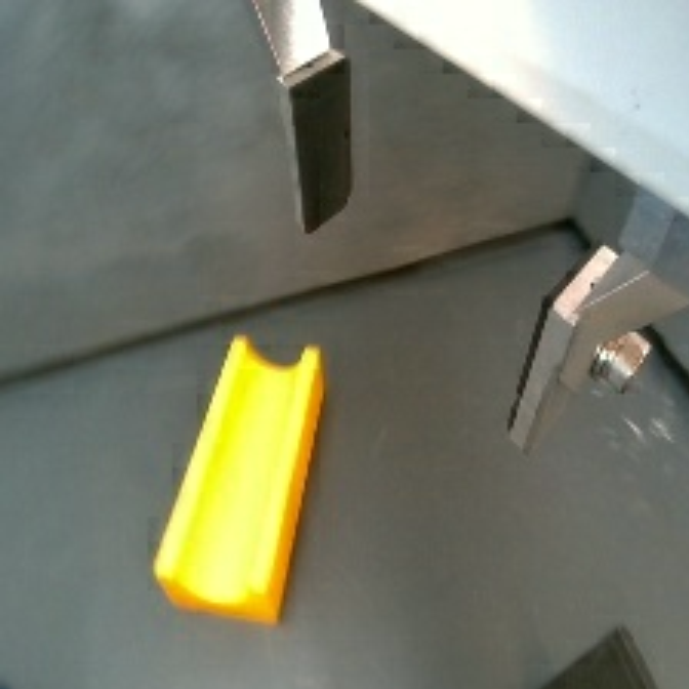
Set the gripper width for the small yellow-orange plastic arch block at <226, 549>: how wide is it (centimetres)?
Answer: 5.1 cm
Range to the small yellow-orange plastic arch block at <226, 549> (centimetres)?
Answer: 21.4 cm
